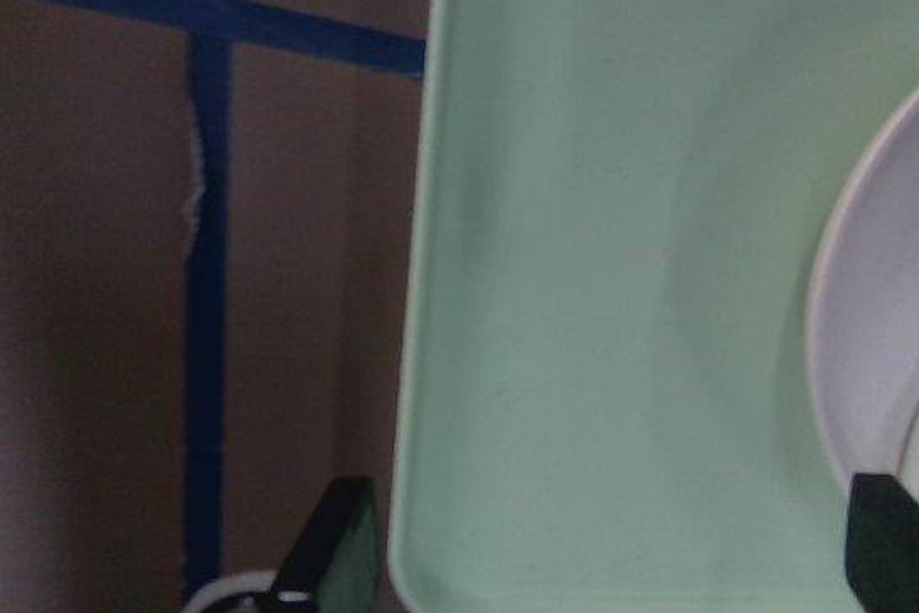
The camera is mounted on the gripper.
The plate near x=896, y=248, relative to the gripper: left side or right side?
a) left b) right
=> b
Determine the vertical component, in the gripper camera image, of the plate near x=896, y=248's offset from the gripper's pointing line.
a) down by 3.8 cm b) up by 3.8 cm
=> b
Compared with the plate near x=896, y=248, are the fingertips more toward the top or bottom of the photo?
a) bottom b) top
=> a
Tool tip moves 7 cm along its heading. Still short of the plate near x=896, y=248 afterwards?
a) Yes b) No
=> a
